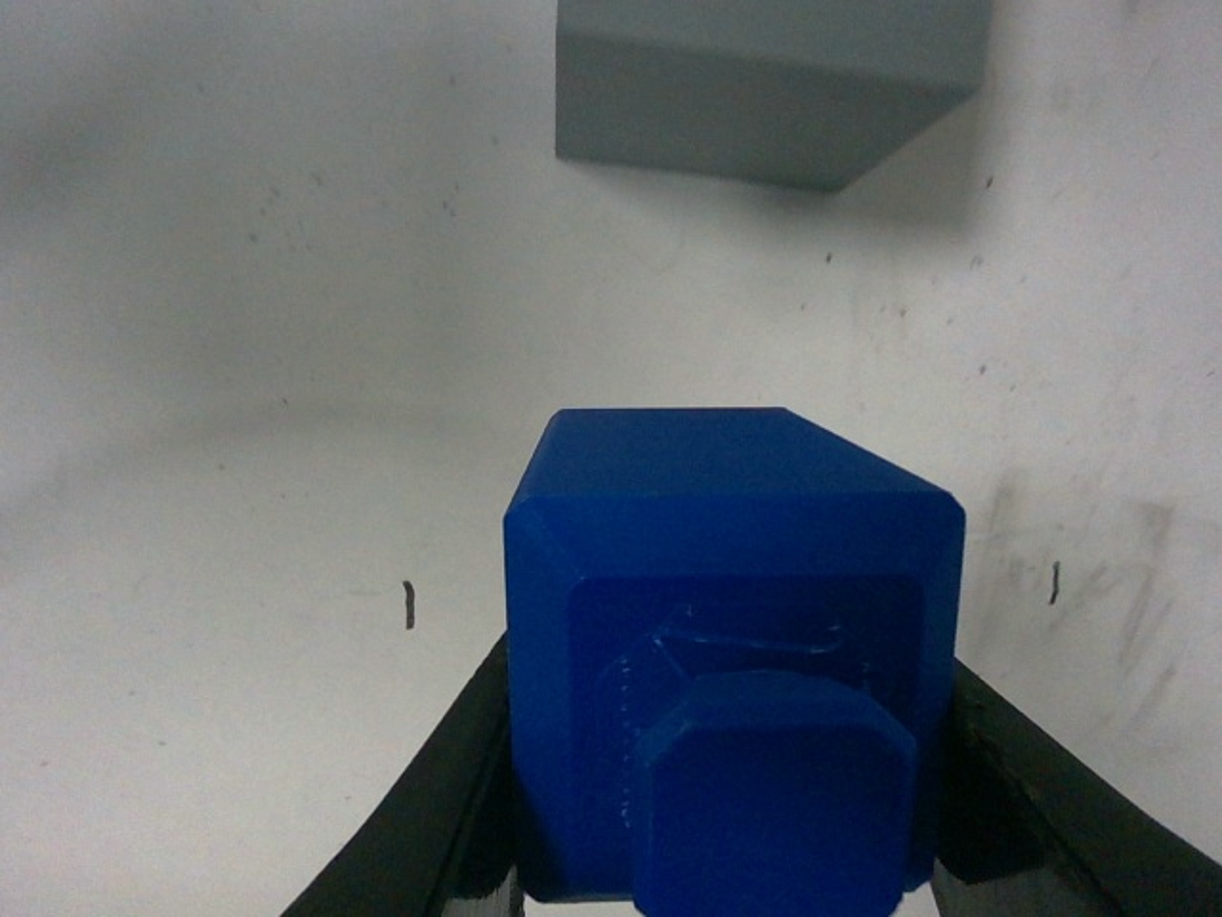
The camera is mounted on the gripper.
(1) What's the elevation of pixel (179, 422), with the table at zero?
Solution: 0.0 cm
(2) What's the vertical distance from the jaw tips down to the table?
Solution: 13.4 cm
